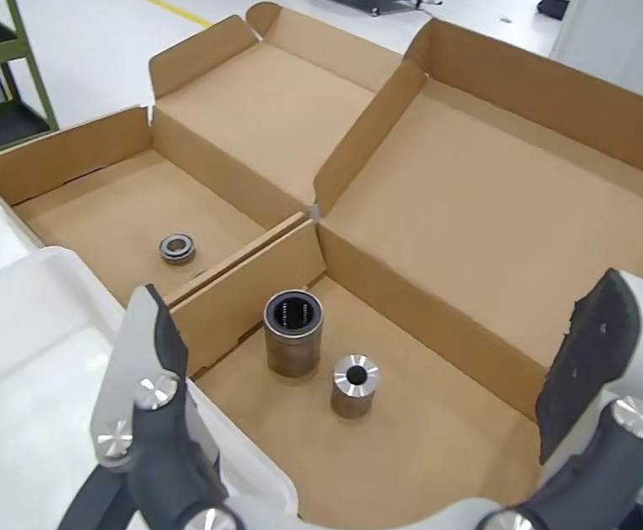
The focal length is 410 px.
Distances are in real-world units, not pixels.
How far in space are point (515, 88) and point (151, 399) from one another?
40.6 centimetres

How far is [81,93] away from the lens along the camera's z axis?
6.196 feet

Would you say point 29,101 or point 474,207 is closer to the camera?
point 474,207

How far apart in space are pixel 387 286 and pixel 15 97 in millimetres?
1748

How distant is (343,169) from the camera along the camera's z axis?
1.353 feet

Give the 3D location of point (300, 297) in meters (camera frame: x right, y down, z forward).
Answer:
(-0.020, 0.028, 0.362)

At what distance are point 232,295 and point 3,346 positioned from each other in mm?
195

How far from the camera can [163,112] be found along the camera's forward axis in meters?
0.569

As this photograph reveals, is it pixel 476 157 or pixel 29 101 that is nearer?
pixel 476 157

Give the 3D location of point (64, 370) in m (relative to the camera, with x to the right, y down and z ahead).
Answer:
(-0.231, 0.095, 0.388)

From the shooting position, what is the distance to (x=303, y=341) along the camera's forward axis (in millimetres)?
340

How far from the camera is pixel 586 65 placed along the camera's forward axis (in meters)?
2.221

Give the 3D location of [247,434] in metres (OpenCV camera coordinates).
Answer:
(-0.064, 0.142, 0.349)

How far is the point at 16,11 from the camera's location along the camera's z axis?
4.049 feet

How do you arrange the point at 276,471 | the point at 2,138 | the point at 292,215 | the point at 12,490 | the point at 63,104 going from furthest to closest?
1. the point at 63,104
2. the point at 2,138
3. the point at 292,215
4. the point at 12,490
5. the point at 276,471

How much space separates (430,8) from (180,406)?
14.062ft

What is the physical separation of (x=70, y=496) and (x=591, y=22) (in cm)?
293.8

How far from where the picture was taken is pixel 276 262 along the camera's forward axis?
0.410 m

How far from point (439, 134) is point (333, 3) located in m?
3.536

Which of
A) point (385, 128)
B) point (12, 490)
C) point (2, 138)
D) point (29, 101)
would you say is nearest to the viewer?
point (12, 490)

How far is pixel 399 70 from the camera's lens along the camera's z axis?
395mm

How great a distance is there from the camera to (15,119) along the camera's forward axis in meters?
1.521

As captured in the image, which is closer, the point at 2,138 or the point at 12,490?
the point at 12,490
